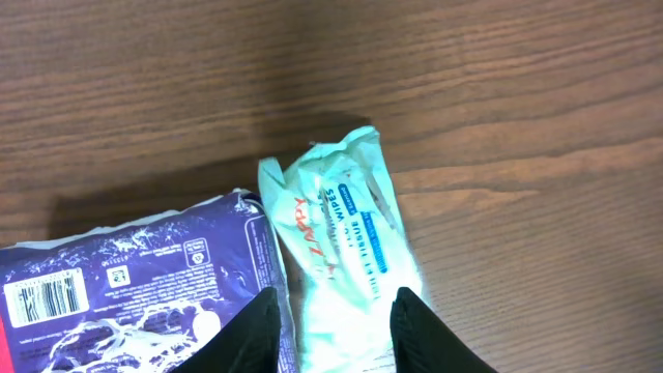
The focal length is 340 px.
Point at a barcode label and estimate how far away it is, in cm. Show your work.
Pixel: (47, 296)
Endpoints: (41, 275), (51, 319)
Apparent size = √((51 - 41)² + (319 - 275)²) = 45 px
Physical size ≈ 1.8 cm
Depth = focal length · physical size / apparent size = 340 · 1.8 / 45 = 13.6 cm
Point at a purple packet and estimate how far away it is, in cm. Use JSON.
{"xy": [118, 299], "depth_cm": 13.9}
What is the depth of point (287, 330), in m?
0.155
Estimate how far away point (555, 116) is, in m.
0.215
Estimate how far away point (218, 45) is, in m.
0.198
